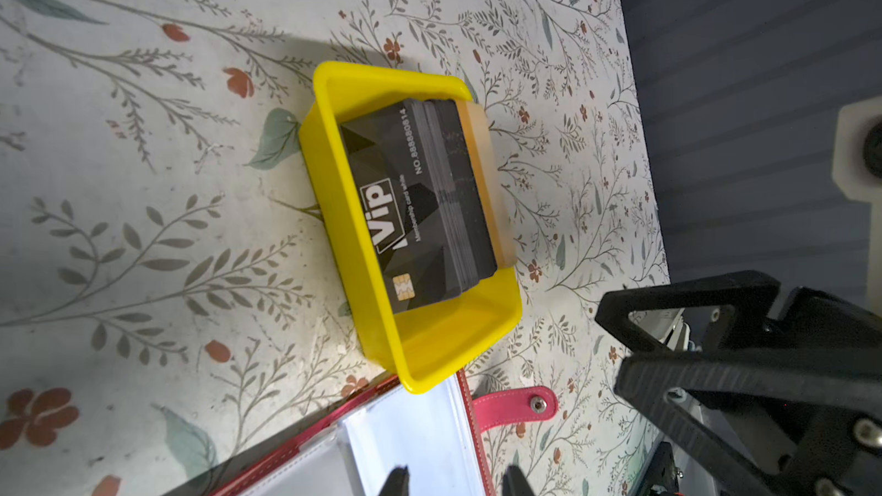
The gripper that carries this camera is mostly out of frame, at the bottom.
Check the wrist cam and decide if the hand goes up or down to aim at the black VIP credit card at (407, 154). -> up
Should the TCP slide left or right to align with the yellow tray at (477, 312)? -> right
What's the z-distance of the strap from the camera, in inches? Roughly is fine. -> 9
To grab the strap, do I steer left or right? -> right
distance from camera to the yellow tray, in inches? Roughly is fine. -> 9
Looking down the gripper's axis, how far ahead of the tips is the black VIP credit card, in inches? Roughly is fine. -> 4
